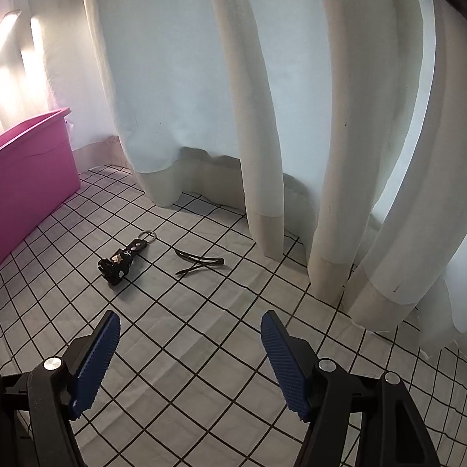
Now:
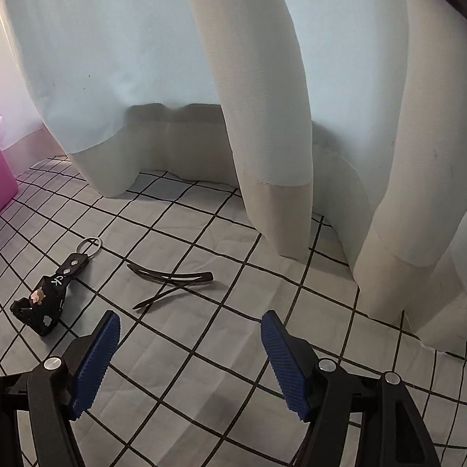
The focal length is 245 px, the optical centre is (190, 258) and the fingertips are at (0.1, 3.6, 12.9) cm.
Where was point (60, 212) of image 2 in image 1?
[122, 211]
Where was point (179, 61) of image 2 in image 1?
[219, 125]
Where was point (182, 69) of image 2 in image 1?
[221, 132]
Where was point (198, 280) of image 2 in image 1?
[215, 263]
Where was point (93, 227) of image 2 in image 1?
[150, 225]
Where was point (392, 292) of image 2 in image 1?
[324, 280]
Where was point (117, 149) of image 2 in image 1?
[171, 174]
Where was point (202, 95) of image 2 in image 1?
[230, 151]
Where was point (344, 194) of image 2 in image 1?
[308, 224]
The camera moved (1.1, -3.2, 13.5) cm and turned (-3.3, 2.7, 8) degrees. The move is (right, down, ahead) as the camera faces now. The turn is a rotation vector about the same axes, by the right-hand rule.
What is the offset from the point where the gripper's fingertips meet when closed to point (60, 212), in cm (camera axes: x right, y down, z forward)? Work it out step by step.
Match in image 1: (122, 211)
Lens distortion: too large to triangulate
Depth by eye ~ 27.2 cm
Right of the camera ~ -16.4 cm
Down from the camera ~ -5.8 cm
Offset = (right, down, depth) - fingertips = (-16.4, -5.8, 27.2) - (0.1, 3.6, 12.9) = (-16.5, -9.4, 14.3) cm
Would the fingertips close on that exact spot? no
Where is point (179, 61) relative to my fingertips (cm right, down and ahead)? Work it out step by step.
Match in image 1: (219, 125)
Lens distortion: too large to triangulate
Depth by eye ~ 17.0 cm
Right of the camera ~ -1.1 cm
Down from the camera ~ -18.2 cm
Offset = (right, down, depth) - fingertips = (-1.1, -18.2, 17.0) - (0.1, 3.6, 12.9) = (-1.2, -21.8, 4.1) cm
Would the fingertips close on that exact spot? no
